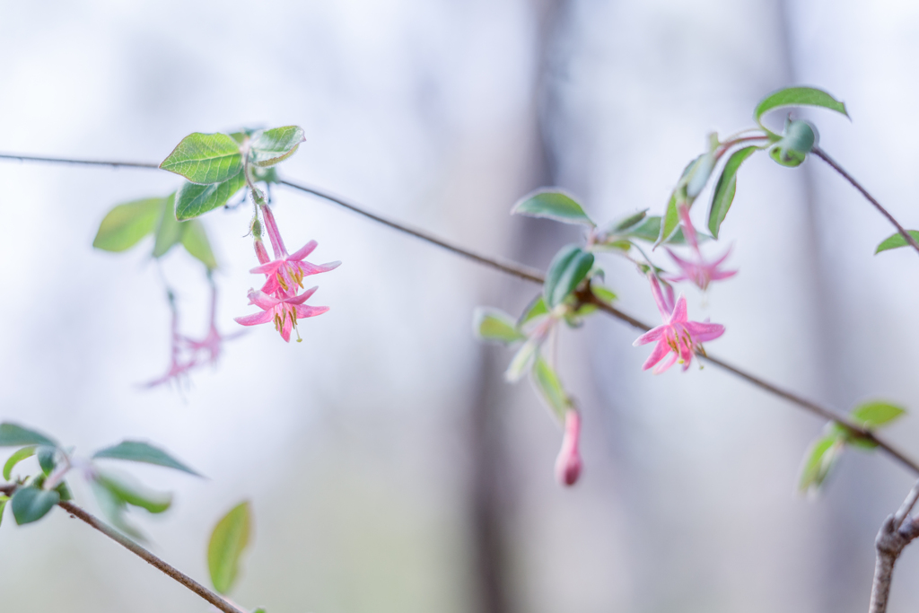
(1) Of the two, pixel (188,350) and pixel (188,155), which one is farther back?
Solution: pixel (188,350)
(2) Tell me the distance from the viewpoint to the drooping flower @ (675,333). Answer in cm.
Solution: 20.2 centimeters
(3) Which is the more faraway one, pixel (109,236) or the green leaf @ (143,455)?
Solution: pixel (109,236)
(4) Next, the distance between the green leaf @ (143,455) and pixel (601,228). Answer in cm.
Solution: 15.8 centimeters
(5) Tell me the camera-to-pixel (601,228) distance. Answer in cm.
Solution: 24.0 centimeters
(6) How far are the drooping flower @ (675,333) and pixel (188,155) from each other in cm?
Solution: 13.8 centimeters
